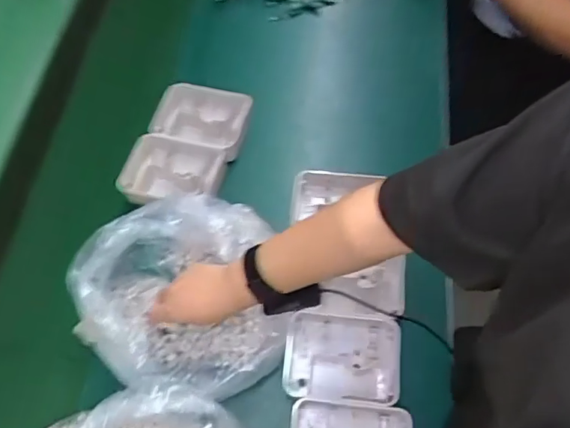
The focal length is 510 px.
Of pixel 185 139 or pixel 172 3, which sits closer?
pixel 185 139

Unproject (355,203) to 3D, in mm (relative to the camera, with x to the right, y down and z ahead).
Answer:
(64, -10, 459)

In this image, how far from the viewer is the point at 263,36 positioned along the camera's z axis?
0.879 metres

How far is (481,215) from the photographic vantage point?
33.7cm

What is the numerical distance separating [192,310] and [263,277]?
0.086 metres

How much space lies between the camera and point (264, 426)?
58.8cm

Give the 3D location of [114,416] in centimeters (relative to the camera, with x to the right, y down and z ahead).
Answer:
(-17.4, 20.7, 52.1)

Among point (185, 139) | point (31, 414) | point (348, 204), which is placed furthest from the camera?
point (31, 414)

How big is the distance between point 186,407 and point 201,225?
0.677 feet

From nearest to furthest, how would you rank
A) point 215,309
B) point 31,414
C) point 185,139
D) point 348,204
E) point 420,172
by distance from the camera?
point 420,172 → point 348,204 → point 215,309 → point 185,139 → point 31,414

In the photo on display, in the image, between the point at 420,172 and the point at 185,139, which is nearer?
the point at 420,172

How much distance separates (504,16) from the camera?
0.879m

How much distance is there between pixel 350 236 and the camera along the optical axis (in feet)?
1.532

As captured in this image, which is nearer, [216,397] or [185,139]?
[216,397]

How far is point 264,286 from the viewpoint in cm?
51.5

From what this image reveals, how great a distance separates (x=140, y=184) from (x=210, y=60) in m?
0.311

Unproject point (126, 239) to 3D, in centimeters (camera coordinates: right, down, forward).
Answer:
(-18.5, 3.0, 58.7)

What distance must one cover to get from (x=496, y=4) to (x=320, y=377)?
685 millimetres

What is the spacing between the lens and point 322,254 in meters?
0.485

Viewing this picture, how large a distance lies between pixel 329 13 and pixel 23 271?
700 millimetres

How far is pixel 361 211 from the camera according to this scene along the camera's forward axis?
18.01 inches

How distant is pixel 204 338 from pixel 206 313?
102 mm

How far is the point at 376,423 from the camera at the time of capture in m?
0.597
